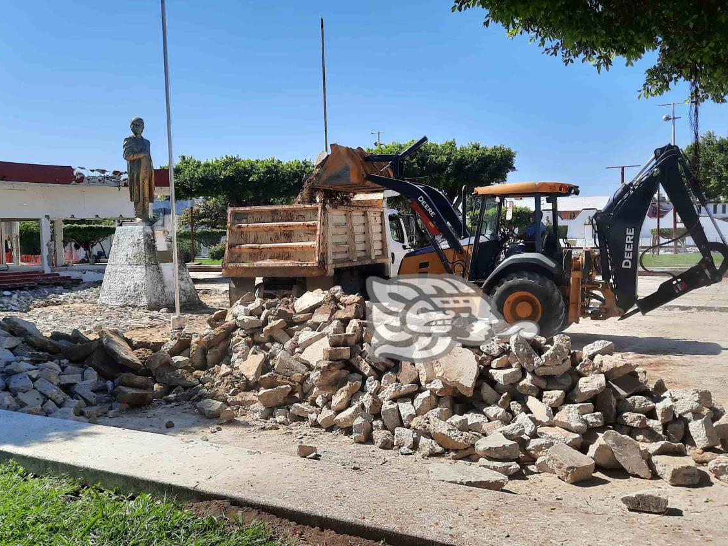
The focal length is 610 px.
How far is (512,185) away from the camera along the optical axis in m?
9.01

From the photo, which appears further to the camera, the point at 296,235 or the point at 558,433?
the point at 296,235

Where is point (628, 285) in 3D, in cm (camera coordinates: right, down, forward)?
(389, 18, 893)

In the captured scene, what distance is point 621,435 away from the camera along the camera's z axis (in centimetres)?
464

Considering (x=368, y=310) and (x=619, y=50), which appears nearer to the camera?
(x=619, y=50)

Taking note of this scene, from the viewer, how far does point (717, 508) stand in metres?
3.95

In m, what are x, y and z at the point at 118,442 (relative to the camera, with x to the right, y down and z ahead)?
(-1.76, 1.21, 4.38)

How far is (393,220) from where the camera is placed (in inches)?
532

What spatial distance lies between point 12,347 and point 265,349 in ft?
10.9

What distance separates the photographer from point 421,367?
231 inches

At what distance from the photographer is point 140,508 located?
10.9 ft

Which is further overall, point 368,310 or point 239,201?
point 239,201

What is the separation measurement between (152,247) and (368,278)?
5.74 metres

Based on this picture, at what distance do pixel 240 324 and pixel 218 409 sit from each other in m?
1.64

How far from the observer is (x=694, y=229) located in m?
9.01

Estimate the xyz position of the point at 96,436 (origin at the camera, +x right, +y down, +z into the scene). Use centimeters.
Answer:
(-198, 121, 451)

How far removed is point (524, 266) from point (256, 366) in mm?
4260

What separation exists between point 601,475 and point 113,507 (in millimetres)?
3434

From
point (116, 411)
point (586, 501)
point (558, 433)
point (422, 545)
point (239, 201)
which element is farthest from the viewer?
point (239, 201)

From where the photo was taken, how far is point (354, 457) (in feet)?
17.0

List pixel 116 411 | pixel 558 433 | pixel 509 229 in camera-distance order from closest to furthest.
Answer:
1. pixel 558 433
2. pixel 116 411
3. pixel 509 229

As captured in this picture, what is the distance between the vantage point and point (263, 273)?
10.5m

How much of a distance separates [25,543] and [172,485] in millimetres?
789
